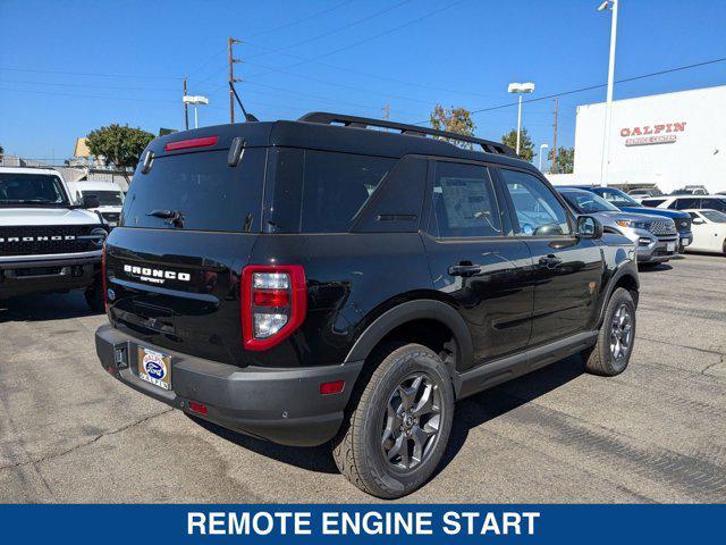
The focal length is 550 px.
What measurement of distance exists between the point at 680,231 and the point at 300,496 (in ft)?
45.9

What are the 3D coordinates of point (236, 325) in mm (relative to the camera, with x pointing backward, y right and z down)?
(-2531, -579, 242)

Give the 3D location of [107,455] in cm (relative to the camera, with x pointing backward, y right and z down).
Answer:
(-342, -158, 113)

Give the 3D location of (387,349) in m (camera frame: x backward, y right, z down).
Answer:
(-2.91, 0.13, 0.40)

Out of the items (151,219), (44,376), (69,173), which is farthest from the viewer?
(69,173)

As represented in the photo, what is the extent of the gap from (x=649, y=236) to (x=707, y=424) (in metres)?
8.47

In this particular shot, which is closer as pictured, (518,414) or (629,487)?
(629,487)

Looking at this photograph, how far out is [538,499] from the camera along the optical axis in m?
2.96

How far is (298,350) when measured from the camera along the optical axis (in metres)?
2.49

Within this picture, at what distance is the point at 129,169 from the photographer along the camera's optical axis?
47969 mm

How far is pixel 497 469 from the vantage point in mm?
3270

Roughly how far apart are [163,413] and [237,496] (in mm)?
1382

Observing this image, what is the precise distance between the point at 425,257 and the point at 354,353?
2.37 ft

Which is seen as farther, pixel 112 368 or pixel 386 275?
pixel 112 368

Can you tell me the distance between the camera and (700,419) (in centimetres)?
402

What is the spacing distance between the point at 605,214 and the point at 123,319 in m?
11.0

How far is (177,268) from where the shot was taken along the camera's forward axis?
9.21 ft

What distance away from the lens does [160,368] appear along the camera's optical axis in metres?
2.90

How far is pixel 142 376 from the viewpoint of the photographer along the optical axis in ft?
10.0

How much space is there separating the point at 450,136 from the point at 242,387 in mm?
2123

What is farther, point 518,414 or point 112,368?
point 518,414

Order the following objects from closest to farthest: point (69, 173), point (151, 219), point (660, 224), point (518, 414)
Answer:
point (151, 219) < point (518, 414) < point (660, 224) < point (69, 173)

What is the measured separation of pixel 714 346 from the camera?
237 inches
